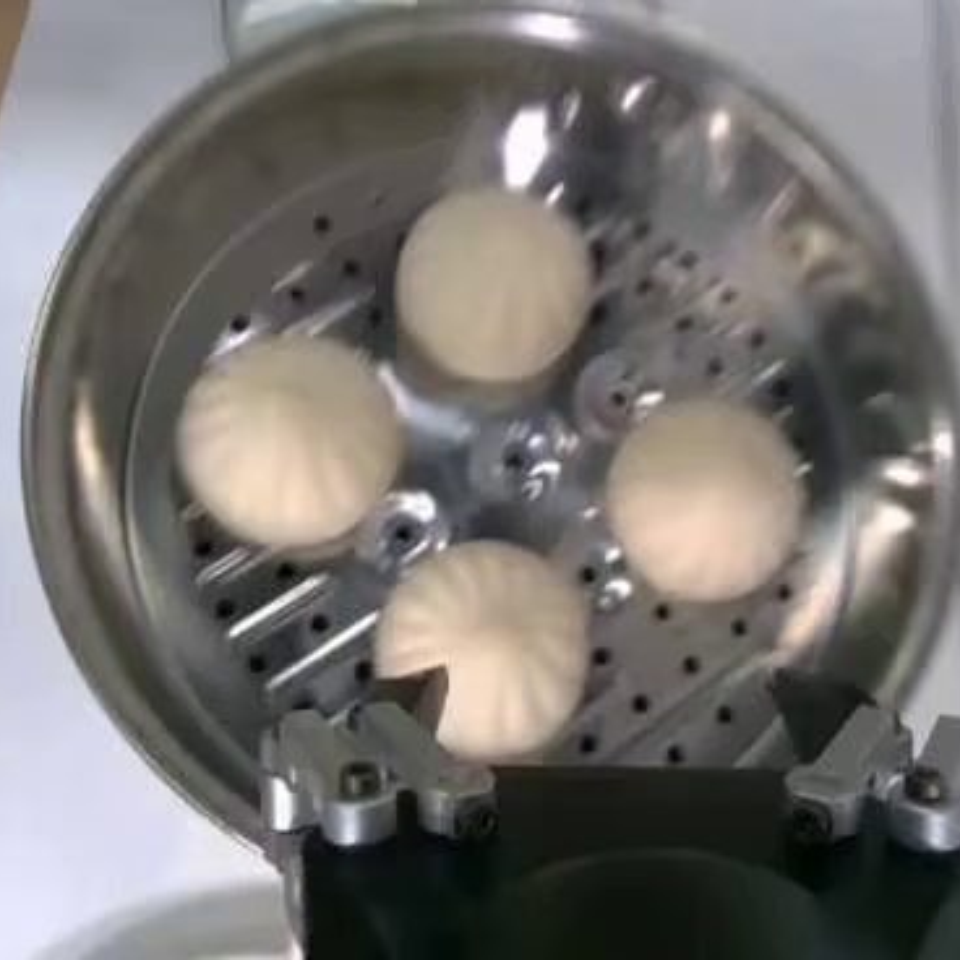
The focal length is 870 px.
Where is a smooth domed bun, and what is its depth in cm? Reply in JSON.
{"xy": [486, 611], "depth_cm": 28.1}
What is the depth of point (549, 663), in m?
0.284
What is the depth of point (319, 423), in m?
0.284
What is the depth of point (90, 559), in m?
0.251
